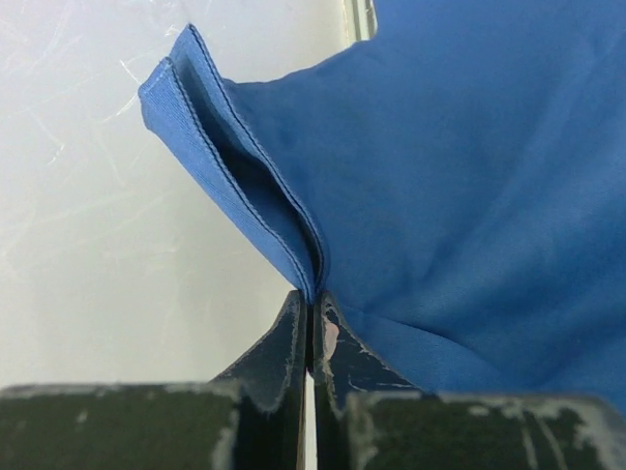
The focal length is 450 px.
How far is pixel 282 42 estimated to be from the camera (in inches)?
16.94

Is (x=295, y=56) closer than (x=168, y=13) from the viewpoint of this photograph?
No

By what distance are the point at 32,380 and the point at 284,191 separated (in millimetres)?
247

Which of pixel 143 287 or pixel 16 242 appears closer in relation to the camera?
pixel 16 242

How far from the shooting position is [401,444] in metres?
0.030

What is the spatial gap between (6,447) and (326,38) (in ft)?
1.617

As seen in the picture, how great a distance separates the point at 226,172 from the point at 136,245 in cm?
22.5

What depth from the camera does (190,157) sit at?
5.46 inches

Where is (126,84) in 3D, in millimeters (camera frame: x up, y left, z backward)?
(110, 136, -328)

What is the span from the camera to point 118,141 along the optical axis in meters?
0.324

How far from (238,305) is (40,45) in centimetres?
24.0

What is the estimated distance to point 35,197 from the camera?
0.941 feet

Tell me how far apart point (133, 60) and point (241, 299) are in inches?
8.23

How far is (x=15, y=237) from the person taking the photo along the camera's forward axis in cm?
27.9

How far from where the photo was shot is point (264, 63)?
41.5cm

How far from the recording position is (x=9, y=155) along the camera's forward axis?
27.8cm

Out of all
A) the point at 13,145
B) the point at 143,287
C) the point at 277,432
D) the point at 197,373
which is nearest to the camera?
the point at 277,432

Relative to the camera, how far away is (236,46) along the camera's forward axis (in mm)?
394

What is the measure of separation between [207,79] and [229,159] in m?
0.025

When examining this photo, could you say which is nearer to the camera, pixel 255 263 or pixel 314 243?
pixel 314 243

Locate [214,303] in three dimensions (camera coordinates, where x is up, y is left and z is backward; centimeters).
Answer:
(-5.8, 8.3, -37.7)

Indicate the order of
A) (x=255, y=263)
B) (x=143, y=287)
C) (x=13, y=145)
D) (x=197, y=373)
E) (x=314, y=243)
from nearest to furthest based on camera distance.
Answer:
(x=314, y=243), (x=13, y=145), (x=143, y=287), (x=197, y=373), (x=255, y=263)

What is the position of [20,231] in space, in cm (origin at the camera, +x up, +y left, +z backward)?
(0.2, 18.4, -28.1)
